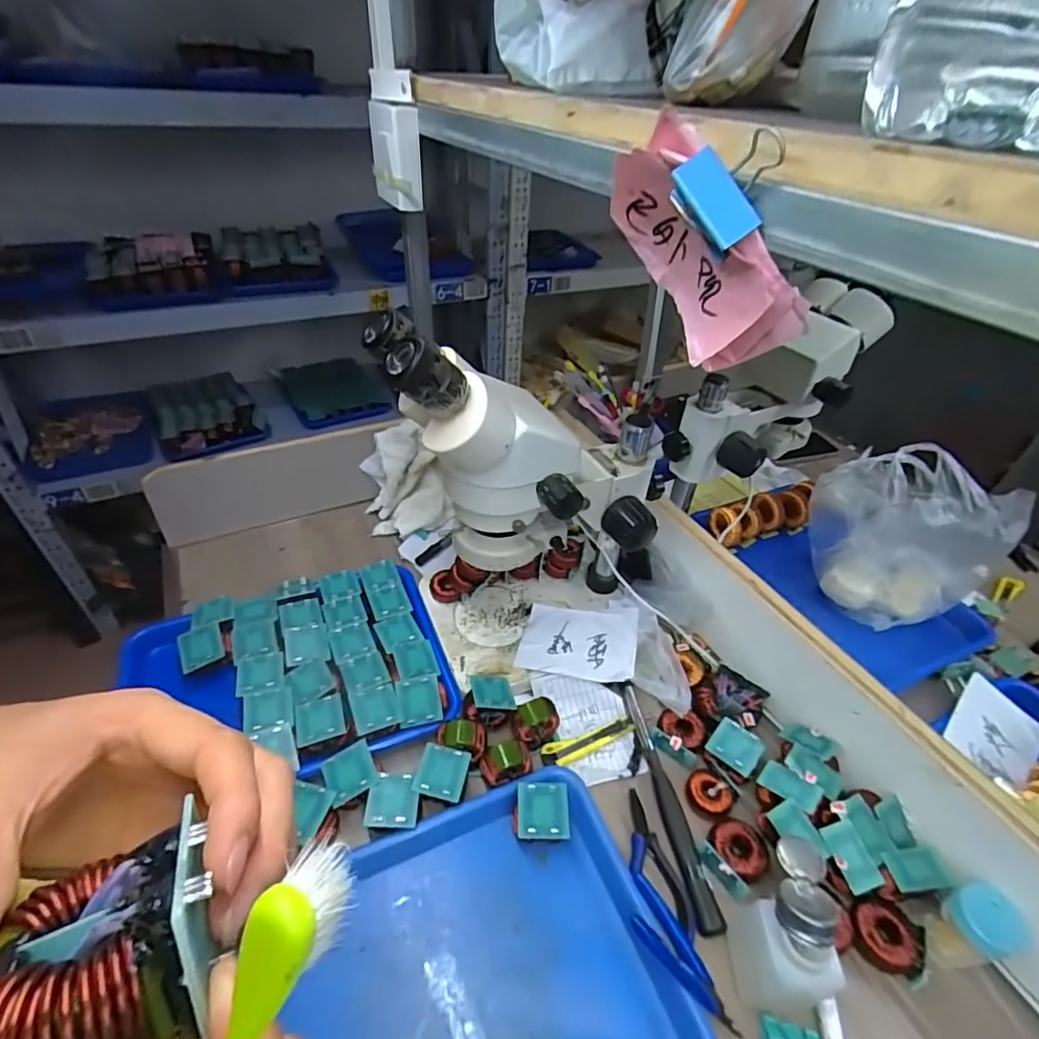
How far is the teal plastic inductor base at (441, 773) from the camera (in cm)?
50.5
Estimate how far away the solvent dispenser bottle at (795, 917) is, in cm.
41.3
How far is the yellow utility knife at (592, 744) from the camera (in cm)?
57.1
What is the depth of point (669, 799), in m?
0.527
